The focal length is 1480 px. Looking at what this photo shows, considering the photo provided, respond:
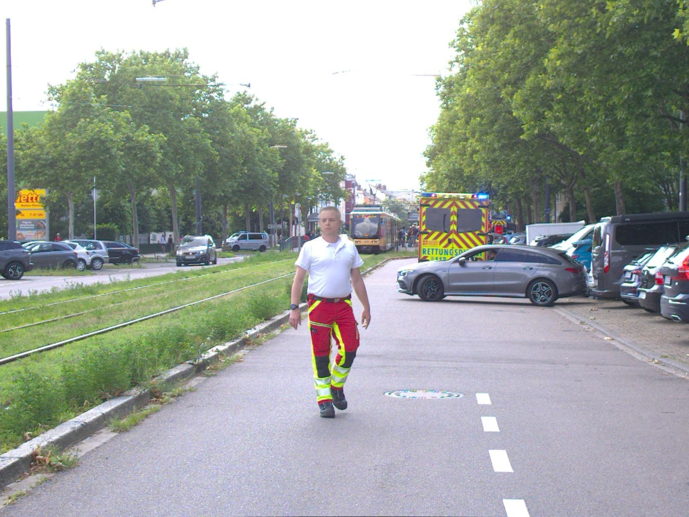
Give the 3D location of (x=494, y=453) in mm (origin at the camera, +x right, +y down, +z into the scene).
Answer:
(1059, 1370, 10426)

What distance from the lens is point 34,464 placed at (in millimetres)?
9130

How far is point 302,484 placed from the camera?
9060mm

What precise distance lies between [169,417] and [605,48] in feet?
76.4

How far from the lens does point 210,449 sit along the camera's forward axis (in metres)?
10.4

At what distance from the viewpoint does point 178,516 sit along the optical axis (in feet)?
26.2

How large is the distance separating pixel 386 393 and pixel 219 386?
1.70 meters

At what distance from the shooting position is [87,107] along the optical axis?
7565 cm

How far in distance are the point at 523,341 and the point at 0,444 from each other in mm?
13292

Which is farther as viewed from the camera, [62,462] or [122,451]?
[122,451]

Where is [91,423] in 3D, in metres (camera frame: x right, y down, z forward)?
(-1.88, 1.21, 10.96)

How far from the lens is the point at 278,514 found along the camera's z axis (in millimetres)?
8062

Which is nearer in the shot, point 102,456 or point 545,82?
point 102,456

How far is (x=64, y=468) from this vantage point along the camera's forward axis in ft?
30.5

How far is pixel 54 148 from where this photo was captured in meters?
73.4

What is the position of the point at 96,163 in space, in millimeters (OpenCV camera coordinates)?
(-12334, -4705, 73549)

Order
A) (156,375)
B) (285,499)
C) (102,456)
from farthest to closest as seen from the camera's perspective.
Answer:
1. (156,375)
2. (102,456)
3. (285,499)

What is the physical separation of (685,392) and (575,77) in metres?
20.3

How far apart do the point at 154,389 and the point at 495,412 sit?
9.80ft

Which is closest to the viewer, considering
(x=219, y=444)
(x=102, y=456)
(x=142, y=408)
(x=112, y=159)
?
(x=102, y=456)

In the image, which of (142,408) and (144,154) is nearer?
(142,408)

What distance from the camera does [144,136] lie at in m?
78.1

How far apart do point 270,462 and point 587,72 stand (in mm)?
25157
